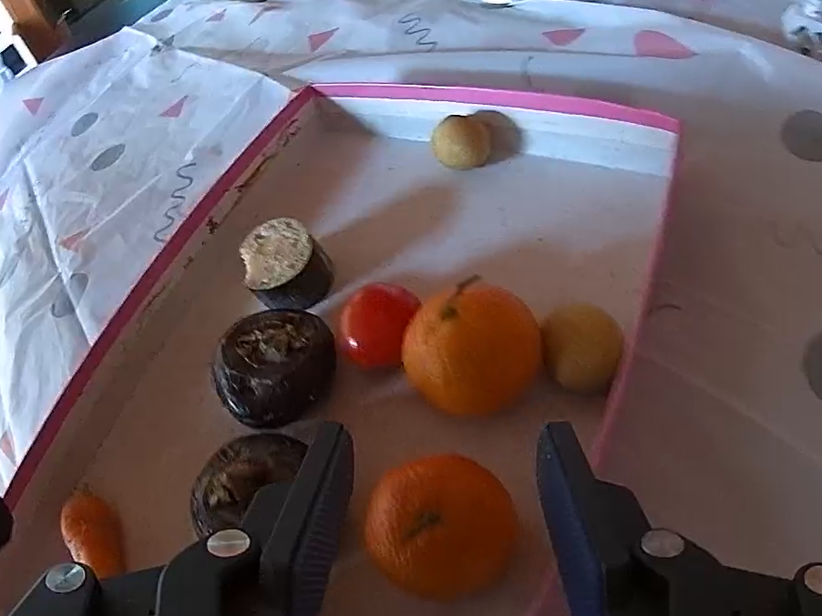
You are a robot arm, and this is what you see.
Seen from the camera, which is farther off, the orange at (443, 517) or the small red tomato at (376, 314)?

the small red tomato

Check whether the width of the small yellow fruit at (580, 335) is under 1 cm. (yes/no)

no

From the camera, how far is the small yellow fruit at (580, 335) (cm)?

about 16 cm

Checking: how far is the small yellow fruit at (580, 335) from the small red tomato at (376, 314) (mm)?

about 63 mm

